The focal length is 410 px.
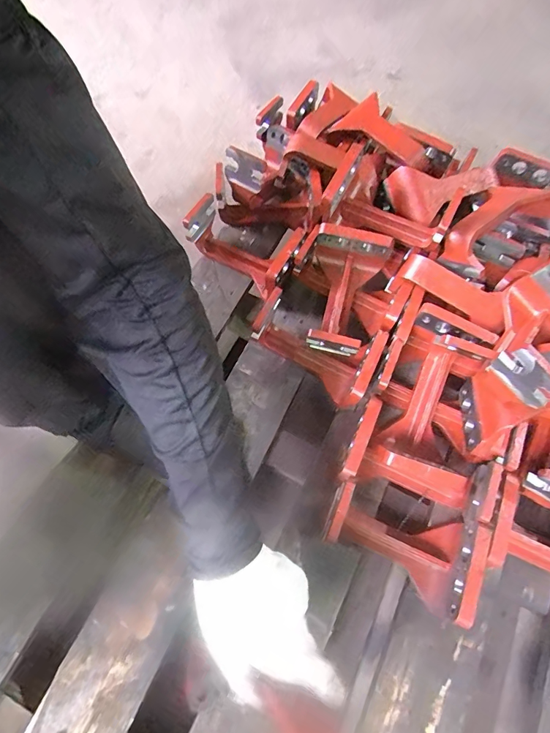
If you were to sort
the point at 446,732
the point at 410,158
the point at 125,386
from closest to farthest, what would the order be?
the point at 125,386 → the point at 446,732 → the point at 410,158

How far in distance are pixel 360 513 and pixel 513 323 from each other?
0.322 metres

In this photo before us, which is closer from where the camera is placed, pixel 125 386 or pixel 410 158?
pixel 125 386

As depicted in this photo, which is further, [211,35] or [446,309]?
[211,35]

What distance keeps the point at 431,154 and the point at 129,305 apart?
0.625 meters

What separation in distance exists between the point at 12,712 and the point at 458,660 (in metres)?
0.508

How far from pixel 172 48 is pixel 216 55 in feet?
0.686

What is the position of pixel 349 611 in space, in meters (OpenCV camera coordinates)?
(0.106, 0.351, 0.585)

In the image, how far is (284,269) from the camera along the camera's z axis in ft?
1.974

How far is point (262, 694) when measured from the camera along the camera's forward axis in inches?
12.38

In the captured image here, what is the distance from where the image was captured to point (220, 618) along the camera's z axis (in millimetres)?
334

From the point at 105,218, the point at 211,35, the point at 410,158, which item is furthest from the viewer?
the point at 211,35

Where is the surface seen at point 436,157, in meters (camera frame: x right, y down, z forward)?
(0.269, -0.348, 0.681)

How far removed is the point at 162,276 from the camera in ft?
0.875

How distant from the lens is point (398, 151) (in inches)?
26.19

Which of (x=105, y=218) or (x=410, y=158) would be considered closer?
(x=105, y=218)

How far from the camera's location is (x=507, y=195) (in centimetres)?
55.7

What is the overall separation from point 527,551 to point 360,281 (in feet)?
1.409

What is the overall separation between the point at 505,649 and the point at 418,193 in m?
0.665

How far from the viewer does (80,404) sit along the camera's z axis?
366 mm

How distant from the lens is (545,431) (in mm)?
511

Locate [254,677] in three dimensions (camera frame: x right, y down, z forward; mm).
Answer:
(-16, 243, 319)

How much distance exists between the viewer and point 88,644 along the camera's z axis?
0.461 m
